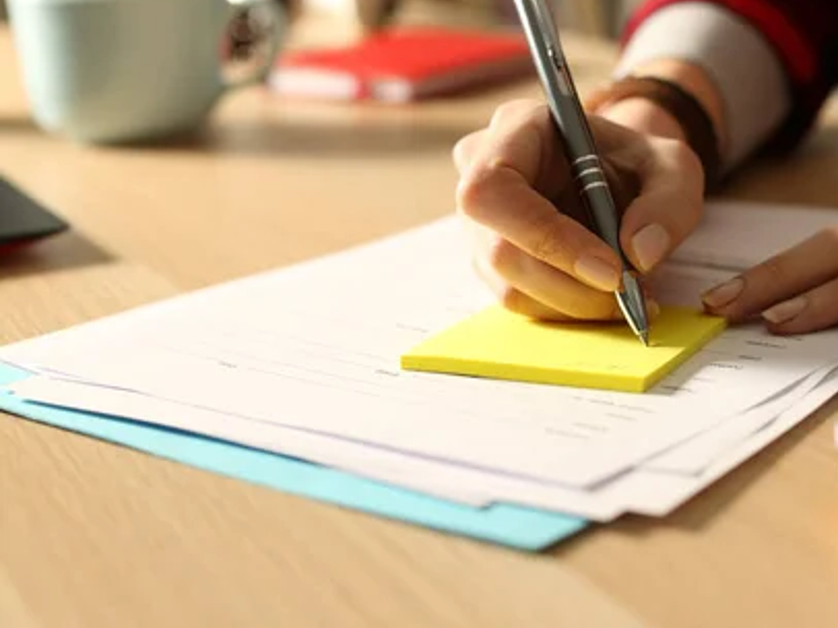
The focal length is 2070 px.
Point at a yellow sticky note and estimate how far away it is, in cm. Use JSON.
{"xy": [562, 348], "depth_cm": 65.0}
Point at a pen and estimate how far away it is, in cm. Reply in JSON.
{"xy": [572, 131], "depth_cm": 71.1}
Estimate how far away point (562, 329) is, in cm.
66.9
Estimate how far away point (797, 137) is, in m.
0.951
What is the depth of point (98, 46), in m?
0.958
